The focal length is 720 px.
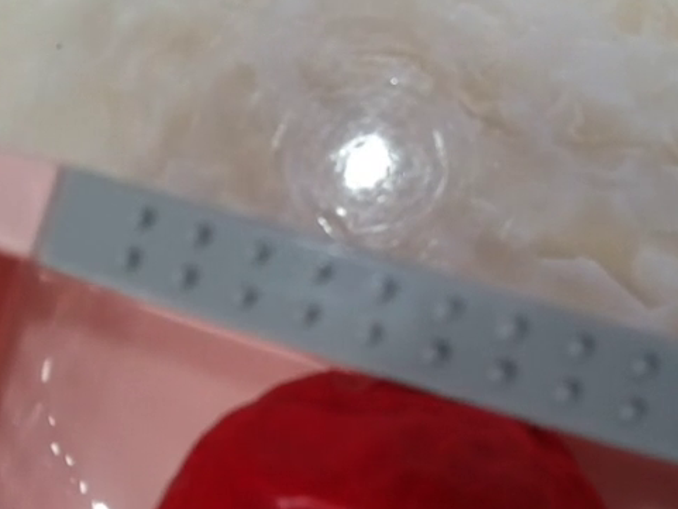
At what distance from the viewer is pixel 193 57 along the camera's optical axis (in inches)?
6.41

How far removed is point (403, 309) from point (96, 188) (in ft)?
0.111

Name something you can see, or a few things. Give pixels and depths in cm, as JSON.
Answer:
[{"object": "red fruit", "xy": [371, 494], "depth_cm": 8.0}]

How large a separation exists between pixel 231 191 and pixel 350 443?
0.085 m

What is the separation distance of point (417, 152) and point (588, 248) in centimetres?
4.2

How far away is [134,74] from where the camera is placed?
16.5 centimetres

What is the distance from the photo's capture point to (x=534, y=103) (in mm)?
151

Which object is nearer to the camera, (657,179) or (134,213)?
(134,213)

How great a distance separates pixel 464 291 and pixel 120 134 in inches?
4.71

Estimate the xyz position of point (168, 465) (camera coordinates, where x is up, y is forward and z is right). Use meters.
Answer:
(-0.046, 0.152, -0.037)

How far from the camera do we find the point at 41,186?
0.239ft

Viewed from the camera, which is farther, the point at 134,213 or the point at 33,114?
the point at 33,114

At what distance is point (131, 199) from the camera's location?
72 millimetres

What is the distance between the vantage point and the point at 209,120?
0.527 ft

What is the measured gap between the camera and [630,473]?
13.7cm

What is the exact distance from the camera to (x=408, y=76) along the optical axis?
15.5cm

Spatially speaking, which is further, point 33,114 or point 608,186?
point 33,114

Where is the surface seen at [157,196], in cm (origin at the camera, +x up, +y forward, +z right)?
(0.6, 7.1, -1.8)
